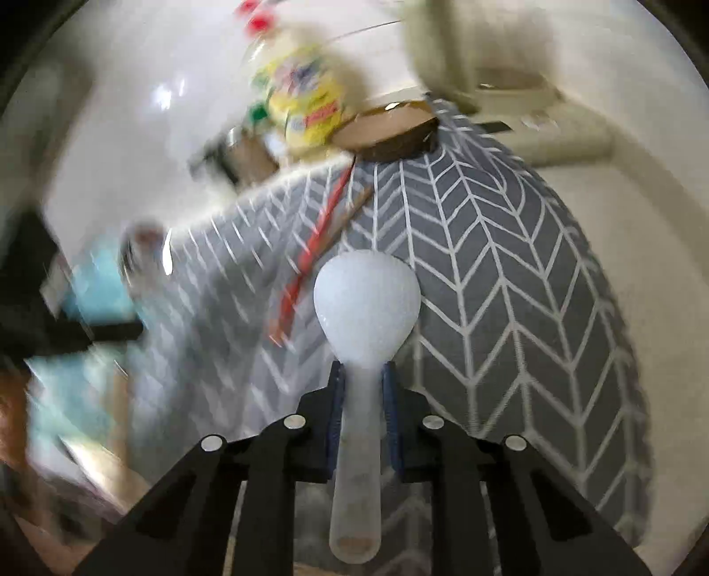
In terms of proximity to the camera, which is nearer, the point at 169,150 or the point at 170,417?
the point at 170,417

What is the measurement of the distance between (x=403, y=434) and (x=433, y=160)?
260mm

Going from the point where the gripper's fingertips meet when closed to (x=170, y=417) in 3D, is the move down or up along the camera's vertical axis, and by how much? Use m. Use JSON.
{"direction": "down", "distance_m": 0.069}

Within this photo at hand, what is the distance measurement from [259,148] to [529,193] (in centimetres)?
35.9

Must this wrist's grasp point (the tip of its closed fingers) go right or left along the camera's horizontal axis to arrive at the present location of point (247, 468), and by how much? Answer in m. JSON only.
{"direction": "left", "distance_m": 0.032}

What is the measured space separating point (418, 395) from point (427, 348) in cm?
5.8

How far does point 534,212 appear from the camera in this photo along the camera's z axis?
16.4 cm

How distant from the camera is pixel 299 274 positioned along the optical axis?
217 mm

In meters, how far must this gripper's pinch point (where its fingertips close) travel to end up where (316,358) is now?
0.049

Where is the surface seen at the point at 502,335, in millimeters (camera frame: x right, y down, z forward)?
(77, 19, 133)

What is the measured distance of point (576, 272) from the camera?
127 mm

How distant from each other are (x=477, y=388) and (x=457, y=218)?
127 millimetres

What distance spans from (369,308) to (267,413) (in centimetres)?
9.6

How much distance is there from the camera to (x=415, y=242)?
19.2 centimetres

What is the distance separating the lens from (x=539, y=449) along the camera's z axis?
93 mm

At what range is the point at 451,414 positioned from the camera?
121mm

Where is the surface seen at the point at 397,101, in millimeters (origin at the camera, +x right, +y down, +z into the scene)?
(54, -294, 321)

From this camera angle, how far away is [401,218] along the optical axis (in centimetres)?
21.1

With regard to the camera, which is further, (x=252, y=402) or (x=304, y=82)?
(x=304, y=82)

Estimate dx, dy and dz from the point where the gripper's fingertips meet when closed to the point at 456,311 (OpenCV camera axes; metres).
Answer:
(0.054, -0.030, 0.022)

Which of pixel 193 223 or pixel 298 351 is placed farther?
pixel 193 223

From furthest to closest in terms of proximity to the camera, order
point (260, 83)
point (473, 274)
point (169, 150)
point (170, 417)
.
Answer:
point (169, 150) > point (260, 83) > point (170, 417) > point (473, 274)

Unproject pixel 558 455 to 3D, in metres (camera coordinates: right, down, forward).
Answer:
(0.094, 0.074, 0.087)

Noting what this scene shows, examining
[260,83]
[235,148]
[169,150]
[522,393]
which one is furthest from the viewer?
[169,150]

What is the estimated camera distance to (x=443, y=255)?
17.6 centimetres

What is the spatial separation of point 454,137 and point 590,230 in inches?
5.47

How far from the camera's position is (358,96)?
33.4 centimetres
